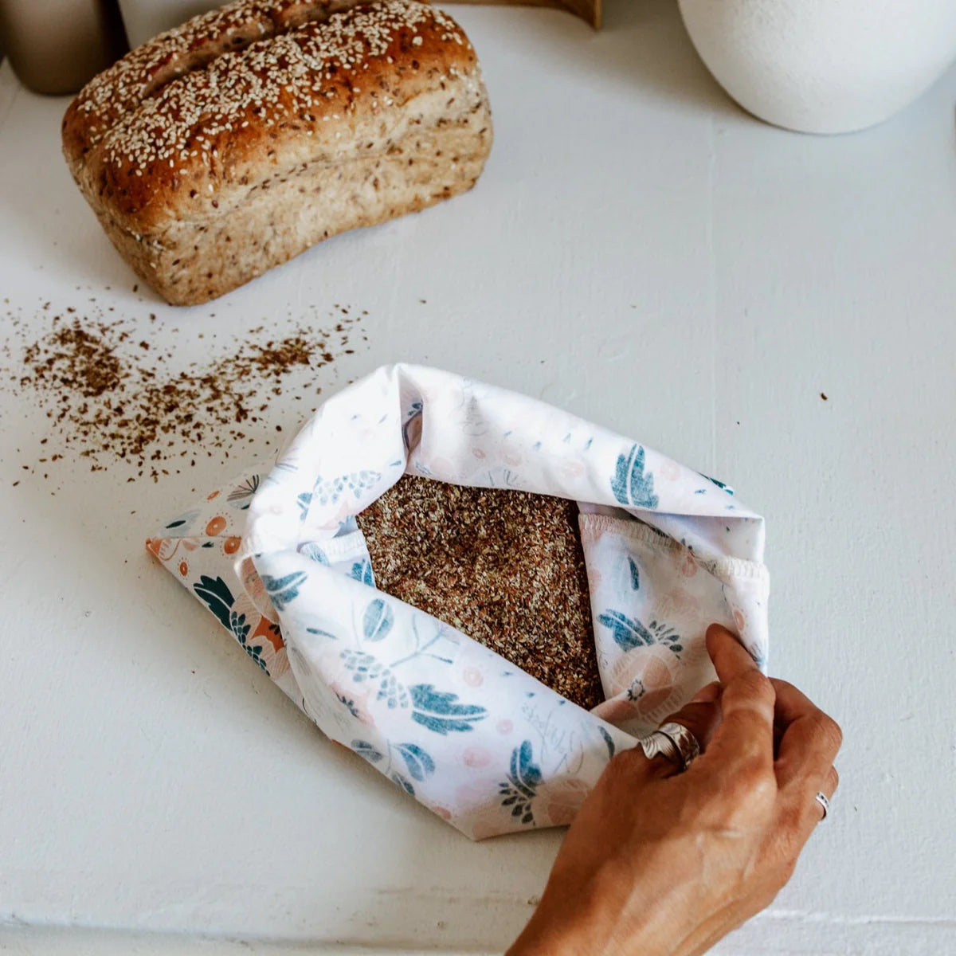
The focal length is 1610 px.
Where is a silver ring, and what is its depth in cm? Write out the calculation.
Position in the image: (672, 745)
Endpoints: (644, 738), (699, 750)
Size in the image = √((699 - 644)² + (750 - 738)²) = 56 px
Real size ≈ 2.2 cm
Depth = focal length × real size / size in the image = 1610 × 2.2 / 56 = 63.3 cm
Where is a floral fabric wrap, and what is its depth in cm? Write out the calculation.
Position in the image: (420, 656)
Endpoints: (152, 546), (764, 637)
Size in the image = √((764 - 152)² + (637 - 546)²) = 619 px
Real size ≈ 26.3 cm
Depth = focal length × real size / size in the image = 1610 × 26.3 / 619 = 68.4 cm
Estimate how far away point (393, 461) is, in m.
0.72
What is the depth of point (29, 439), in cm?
82.4
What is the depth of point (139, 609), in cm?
75.0
